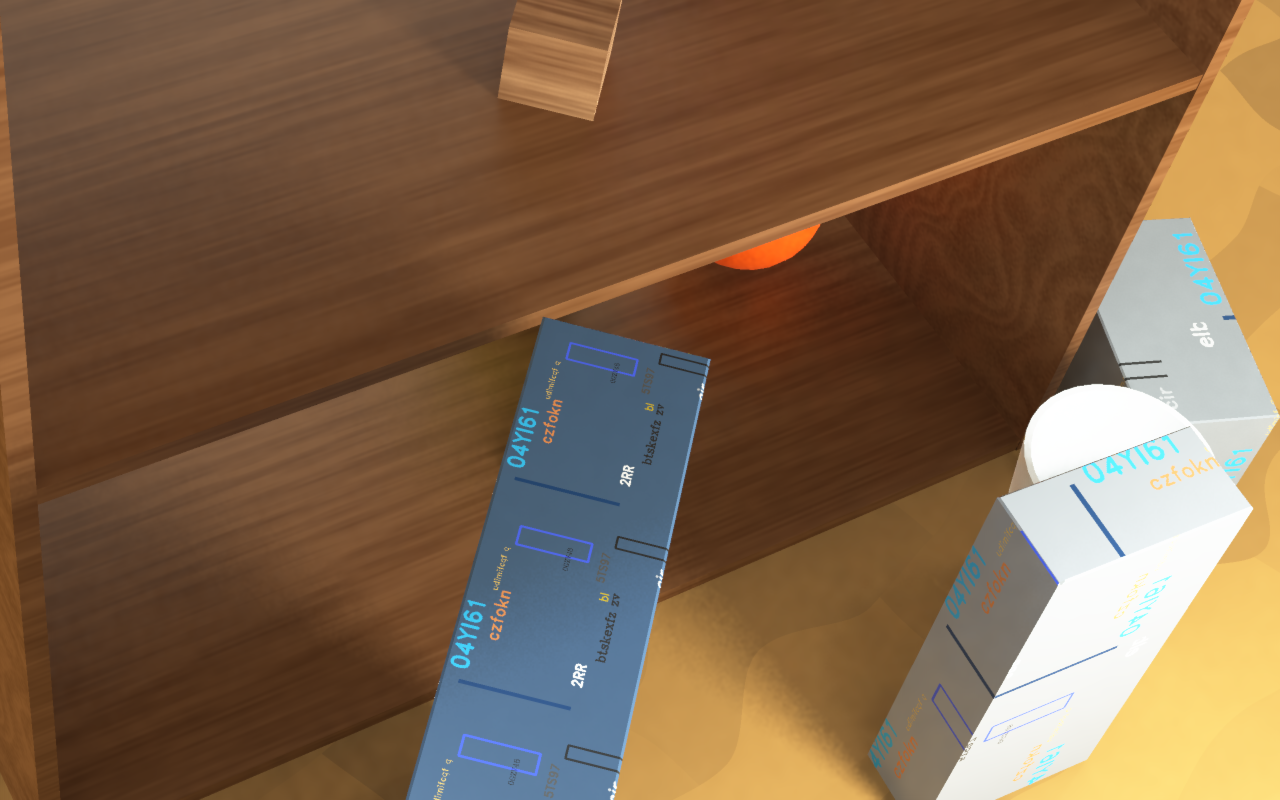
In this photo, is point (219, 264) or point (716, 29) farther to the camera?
point (716, 29)

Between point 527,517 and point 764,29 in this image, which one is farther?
point 764,29

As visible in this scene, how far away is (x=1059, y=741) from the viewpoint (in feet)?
3.103

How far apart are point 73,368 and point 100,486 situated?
0.886 feet

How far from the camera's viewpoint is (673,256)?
78.7 centimetres

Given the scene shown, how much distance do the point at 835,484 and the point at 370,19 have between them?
0.332 metres

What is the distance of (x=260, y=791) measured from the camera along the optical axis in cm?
91.5

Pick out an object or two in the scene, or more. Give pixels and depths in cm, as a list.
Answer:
- cube (559, 54): 79.7 cm

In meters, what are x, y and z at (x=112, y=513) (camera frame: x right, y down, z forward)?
(-0.223, 0.048, 0.972)

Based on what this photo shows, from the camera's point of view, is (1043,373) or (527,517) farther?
(1043,373)

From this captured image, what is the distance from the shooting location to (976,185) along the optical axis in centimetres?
104.0

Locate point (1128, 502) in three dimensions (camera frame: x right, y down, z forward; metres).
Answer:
(0.175, 0.037, 0.827)

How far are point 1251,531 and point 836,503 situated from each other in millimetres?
202

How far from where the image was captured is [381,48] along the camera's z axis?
0.824m

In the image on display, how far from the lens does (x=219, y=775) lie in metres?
0.908

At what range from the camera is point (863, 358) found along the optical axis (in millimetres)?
1091

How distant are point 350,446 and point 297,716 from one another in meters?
0.136

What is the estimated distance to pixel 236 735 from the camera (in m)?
0.919
